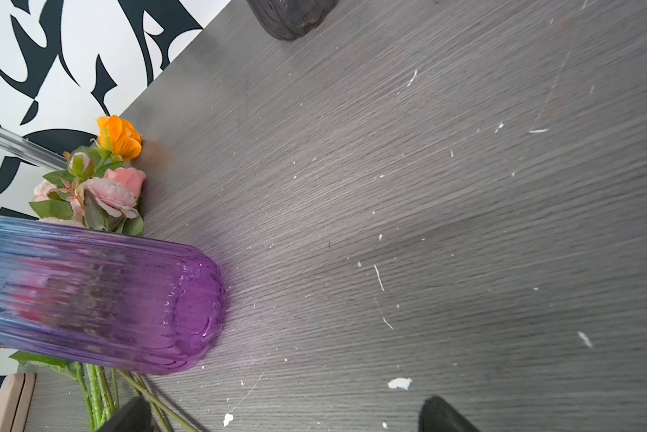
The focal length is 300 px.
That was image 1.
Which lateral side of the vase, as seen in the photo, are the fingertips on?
right
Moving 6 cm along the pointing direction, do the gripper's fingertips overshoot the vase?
No
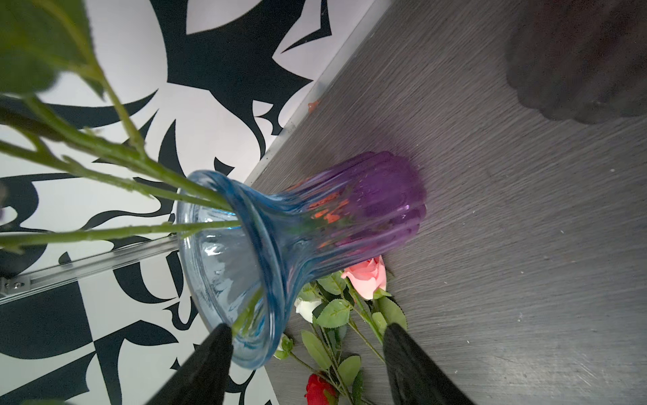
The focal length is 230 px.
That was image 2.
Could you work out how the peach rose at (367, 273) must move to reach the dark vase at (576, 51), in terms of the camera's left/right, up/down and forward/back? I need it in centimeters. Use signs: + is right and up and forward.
12.7, 18.2, -10.5
